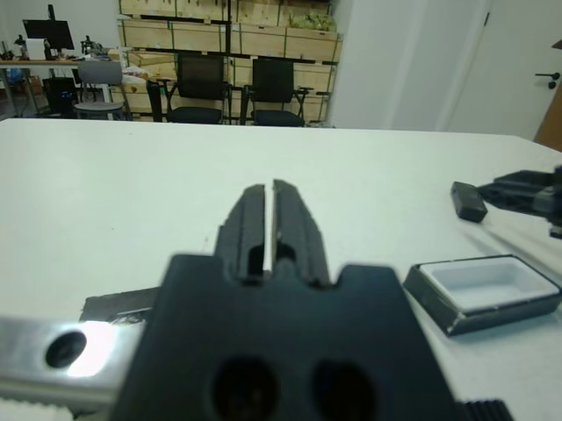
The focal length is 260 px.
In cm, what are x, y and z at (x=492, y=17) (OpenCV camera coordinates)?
(181.5, -156.2, 198.1)

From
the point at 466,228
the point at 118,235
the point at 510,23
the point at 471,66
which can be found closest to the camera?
the point at 118,235

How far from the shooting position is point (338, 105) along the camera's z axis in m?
2.500

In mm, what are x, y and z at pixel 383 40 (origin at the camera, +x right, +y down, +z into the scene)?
(1008, -1467, 2207)

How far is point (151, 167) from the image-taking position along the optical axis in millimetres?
374

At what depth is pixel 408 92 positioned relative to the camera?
237.1 centimetres

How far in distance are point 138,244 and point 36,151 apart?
32.2cm

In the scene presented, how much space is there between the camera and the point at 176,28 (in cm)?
250.1

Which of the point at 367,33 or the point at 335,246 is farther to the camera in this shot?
the point at 367,33

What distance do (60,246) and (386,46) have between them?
9.065 ft

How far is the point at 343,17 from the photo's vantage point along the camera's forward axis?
2.253 m

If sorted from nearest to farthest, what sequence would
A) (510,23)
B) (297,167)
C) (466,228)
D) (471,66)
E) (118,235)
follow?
(118,235)
(466,228)
(297,167)
(510,23)
(471,66)

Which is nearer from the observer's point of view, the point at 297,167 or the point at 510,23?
the point at 297,167

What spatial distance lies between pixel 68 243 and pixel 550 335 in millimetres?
376

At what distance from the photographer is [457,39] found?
213.4 centimetres

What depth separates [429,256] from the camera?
240mm

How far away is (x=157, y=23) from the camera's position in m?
2.494

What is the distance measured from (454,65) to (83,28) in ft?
12.581

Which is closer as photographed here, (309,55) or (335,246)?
(335,246)

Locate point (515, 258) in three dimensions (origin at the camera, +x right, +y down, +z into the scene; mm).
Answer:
(207, 39, 211)

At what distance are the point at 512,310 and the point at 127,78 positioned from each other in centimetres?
280.2

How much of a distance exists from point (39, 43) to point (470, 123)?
154.19 inches

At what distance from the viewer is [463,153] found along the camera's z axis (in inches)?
21.23
